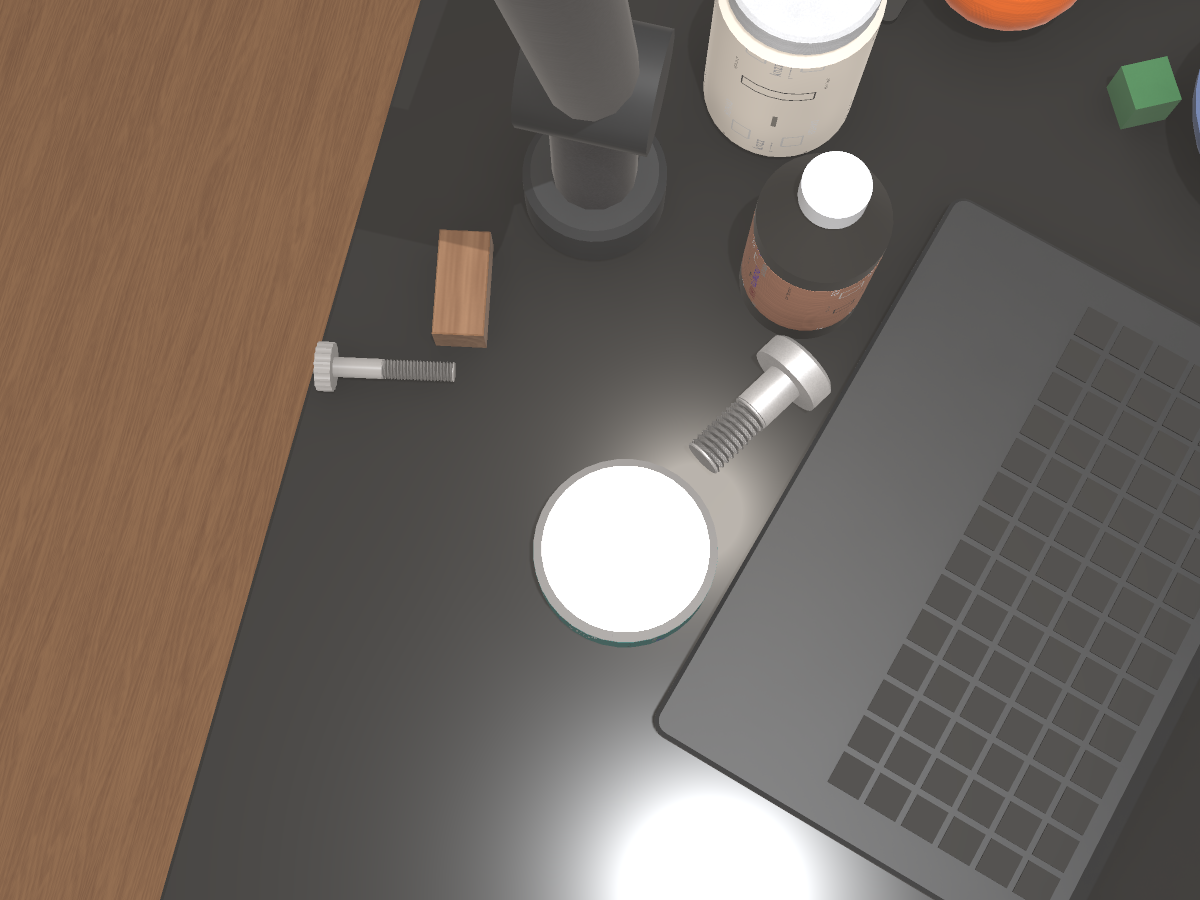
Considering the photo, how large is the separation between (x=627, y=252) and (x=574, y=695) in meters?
0.219

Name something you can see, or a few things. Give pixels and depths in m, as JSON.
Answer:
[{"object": "bolt", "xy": [372, 368], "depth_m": 0.760}, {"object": "block", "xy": [462, 288], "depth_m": 0.763}]

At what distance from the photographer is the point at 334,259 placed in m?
1.490

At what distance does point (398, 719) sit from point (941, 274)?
0.338 meters

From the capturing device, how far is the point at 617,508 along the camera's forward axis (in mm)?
726

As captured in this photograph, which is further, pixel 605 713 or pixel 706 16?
pixel 706 16

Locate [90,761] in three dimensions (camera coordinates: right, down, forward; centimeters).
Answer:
(-44.8, 27.4, 139.2)

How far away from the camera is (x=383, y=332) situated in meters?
0.781

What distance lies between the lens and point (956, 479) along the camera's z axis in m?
0.752

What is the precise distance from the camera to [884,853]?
71.6 cm

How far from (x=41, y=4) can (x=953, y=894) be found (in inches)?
49.77

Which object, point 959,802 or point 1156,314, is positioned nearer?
point 959,802

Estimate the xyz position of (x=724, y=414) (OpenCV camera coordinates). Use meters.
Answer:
(0.059, -0.017, 0.750)

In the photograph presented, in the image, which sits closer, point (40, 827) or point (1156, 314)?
point (1156, 314)

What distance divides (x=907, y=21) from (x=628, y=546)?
1.038ft

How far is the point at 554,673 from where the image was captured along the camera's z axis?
0.745m

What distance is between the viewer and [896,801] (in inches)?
28.33

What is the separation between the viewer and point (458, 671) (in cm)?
74.5
